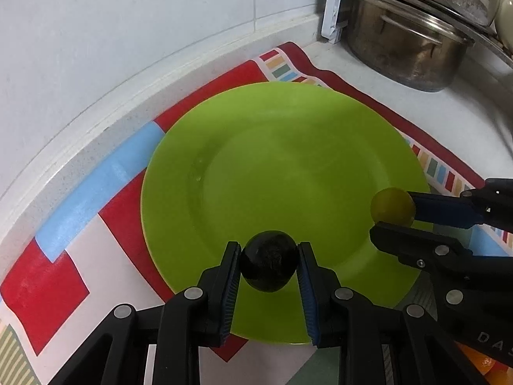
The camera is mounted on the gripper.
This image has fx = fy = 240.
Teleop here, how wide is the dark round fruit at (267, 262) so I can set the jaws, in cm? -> 2.6
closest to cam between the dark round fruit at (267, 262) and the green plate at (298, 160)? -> dark round fruit
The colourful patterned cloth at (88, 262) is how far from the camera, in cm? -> 14.4
